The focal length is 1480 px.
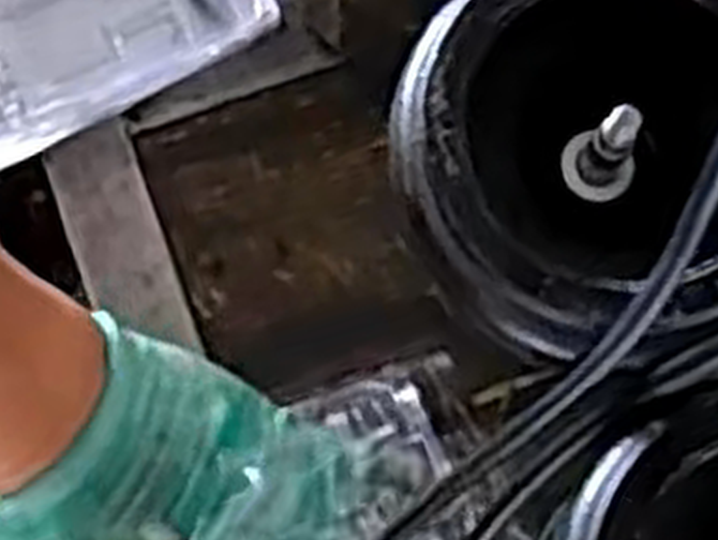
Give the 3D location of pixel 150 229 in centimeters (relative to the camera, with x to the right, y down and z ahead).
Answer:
(-8.1, -1.6, 57.9)

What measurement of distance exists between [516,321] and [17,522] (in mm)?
182

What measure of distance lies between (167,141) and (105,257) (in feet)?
0.174

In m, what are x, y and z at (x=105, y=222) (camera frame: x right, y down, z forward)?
(-0.098, -0.019, 0.576)

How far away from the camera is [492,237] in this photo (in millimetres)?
396

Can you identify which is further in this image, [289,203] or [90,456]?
[289,203]

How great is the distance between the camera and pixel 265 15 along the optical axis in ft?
1.817

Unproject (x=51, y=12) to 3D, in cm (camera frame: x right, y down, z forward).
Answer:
(-12.5, -10.4, 59.5)

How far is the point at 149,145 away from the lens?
585 mm

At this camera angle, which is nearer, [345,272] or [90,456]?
[90,456]

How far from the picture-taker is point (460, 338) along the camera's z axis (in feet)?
1.867

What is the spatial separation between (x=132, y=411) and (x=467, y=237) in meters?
0.154

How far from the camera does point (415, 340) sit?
0.571m

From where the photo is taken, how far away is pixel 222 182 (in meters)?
0.583

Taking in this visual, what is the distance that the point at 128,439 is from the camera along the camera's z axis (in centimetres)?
49.3

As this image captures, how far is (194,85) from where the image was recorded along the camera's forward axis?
1.924 ft

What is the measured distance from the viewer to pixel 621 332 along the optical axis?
387 millimetres

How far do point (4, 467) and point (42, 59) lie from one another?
188 millimetres

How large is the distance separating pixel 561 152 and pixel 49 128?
8.05 inches

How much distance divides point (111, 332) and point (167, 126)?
0.111m
